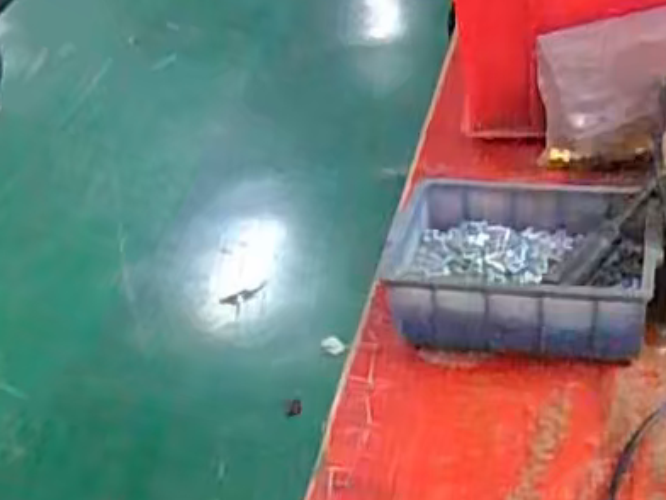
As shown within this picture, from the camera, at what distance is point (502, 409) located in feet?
1.622

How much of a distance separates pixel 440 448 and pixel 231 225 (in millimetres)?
1584

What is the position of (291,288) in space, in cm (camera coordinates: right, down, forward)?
(-7.3, 7.7, 196.5)

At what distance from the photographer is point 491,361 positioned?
20.97 inches

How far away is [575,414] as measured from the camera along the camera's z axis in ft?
1.586

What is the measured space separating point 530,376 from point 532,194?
109mm

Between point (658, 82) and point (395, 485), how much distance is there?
1.062ft

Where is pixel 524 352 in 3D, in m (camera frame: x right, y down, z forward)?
(0.107, 0.057, 0.527)

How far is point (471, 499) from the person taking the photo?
0.456m

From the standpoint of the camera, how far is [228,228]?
2.052m

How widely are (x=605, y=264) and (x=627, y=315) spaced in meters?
0.051

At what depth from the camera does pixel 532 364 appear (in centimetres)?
52.5

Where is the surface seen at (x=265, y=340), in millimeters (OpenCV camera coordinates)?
(-114, 168, 1822)

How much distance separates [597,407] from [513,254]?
0.111 m

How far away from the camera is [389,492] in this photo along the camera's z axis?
1.541 feet

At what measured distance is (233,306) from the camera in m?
1.893

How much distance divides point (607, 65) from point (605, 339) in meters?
0.205

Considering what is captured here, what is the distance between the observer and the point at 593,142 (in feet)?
2.128
